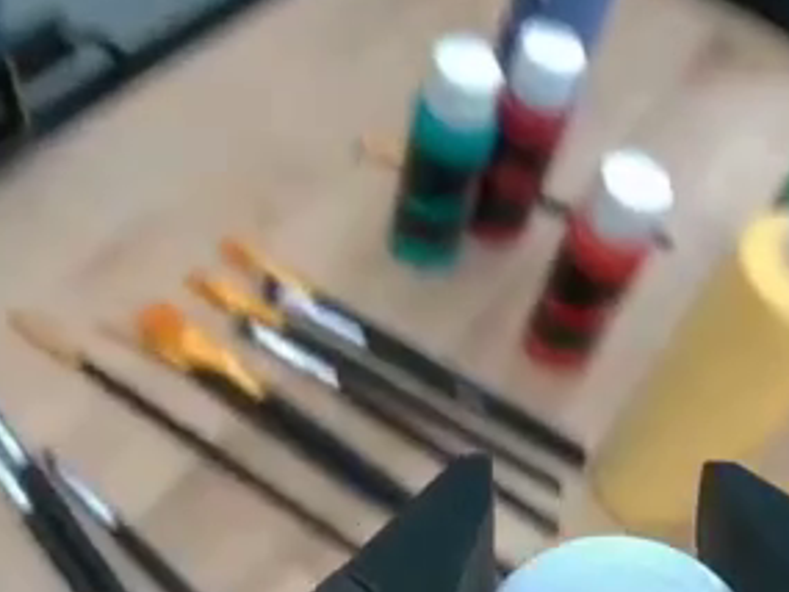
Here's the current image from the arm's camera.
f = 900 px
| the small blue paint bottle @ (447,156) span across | 3 cm |
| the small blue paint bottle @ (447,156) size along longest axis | 10 cm |
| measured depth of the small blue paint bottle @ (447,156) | 35 cm |
